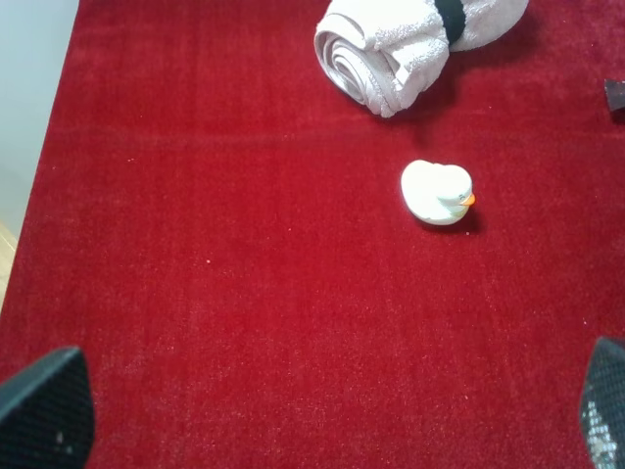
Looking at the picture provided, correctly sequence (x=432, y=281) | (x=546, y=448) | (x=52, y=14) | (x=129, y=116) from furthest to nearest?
(x=52, y=14) → (x=129, y=116) → (x=432, y=281) → (x=546, y=448)

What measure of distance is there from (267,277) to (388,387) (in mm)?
104

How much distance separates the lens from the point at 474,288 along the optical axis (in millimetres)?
395

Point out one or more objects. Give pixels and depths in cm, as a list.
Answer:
- towel [386,50]: 41.2 cm

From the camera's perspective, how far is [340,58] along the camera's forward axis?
17.12 inches

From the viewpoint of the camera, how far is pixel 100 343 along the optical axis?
1.224 ft

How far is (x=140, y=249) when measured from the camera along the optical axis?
0.406 metres

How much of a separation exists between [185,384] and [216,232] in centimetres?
10.6

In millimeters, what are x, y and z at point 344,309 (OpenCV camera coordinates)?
(21, 49, 385)

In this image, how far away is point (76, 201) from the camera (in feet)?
1.397

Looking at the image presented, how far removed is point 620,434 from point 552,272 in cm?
32.1

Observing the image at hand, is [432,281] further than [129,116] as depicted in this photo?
No

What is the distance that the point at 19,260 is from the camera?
402mm

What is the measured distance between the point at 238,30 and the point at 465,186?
25.4 cm

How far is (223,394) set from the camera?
1.181 feet

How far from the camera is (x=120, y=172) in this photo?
0.439 metres

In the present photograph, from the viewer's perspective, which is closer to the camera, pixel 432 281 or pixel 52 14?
pixel 432 281

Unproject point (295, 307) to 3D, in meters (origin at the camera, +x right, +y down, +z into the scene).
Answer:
(-0.011, 0.048, 0.386)
